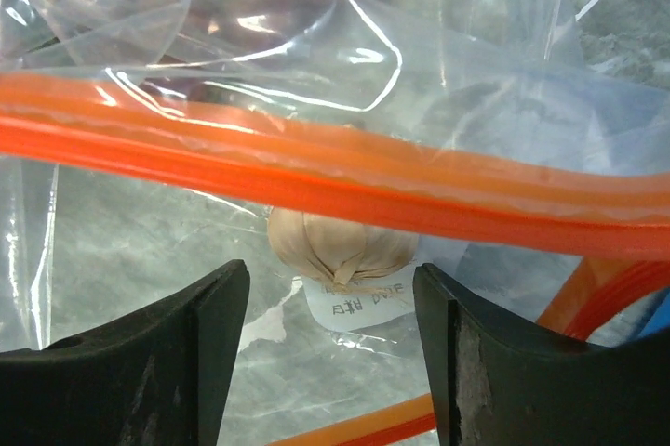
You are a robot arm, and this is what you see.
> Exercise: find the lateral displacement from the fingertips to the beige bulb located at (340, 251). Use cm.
That's 0.4 cm to the right.
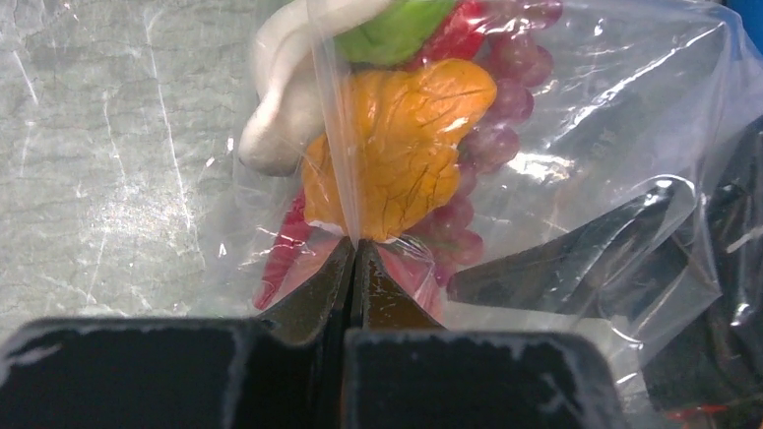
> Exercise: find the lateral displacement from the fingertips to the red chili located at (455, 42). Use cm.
That's 3.5 cm to the right.
